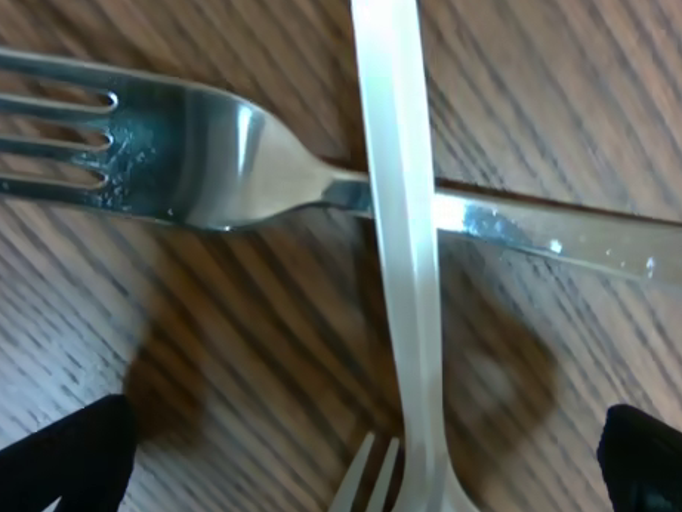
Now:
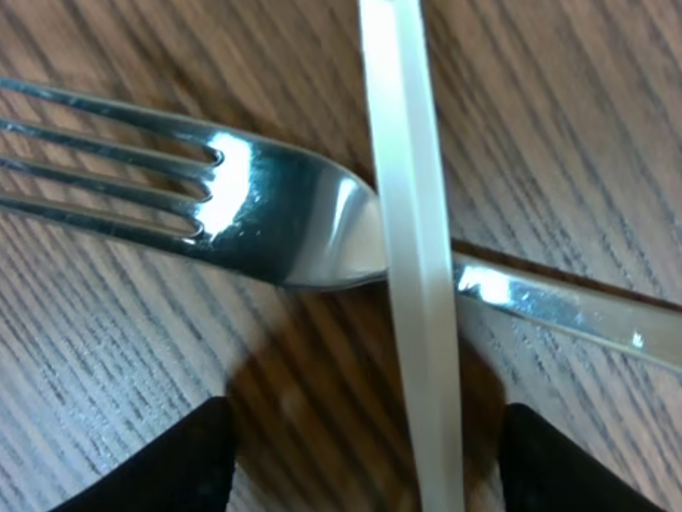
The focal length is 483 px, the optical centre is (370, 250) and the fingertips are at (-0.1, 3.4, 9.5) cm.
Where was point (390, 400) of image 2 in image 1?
[328, 331]
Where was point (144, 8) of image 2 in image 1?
out of view
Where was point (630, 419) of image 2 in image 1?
[559, 322]
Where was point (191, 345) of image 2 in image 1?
[118, 302]
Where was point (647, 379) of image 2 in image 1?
[570, 282]
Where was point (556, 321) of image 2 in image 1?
[479, 235]
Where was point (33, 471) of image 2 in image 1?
out of view
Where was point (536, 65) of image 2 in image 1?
out of view
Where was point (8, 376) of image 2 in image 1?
out of view
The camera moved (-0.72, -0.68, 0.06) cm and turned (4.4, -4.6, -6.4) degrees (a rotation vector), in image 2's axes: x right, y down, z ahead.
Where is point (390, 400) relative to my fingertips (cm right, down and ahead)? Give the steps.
Same point in image 1: (328, 331)
Lens distortion: small
With the camera's turn undone = (328, 331) rotated by (-4.4, 4.6, 6.4) degrees = (356, 366)
Shift in x = 356 - 390 = -34 px
Pixels from centre = 356 - 370 = -14 px
Depth = (focal length * move right - pixels from centre * move ahead) / shift = (483 * (-0.72) - (-14) * 0.06) / (-34) = (-347.76 - (-0.84)) / (-34) = -346.92 / (-34) = 10.2 cm
Right of the camera = (x - centre x) * depth / focal length = (390 - 370) * 10.2 / 483 = 0.4 cm
Down from the camera = (y - centre y) * depth / focal length = (400 - 250) * 10.2 / 483 = 3.2 cm
Offset = (right, down, depth) - fingertips = (0.4, 3.2, 10.2) - (-0.1, 3.4, 9.5) = (0.5, -0.2, 0.7) cm
Between the fingers? maybe
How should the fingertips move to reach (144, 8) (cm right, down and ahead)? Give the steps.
Same point in image 1: out of view, so can't triangulate
Depth by eye ≈ 8.7 cm
Right of the camera = (x - centre x) * depth / focal length = (144 - 370) * 8.7 / 483 = -4.1 cm
Down from the camera = (y - centre y) * depth / focal length = (8 - 250) * 8.7 / 483 = -4.4 cm
Offset = (right, down, depth) - fingertips = (-4.1, -4.4, 8.7) - (-0.1, 3.4, 9.5) = (-4.0, -7.8, -0.8) cm
Between the fingers? no
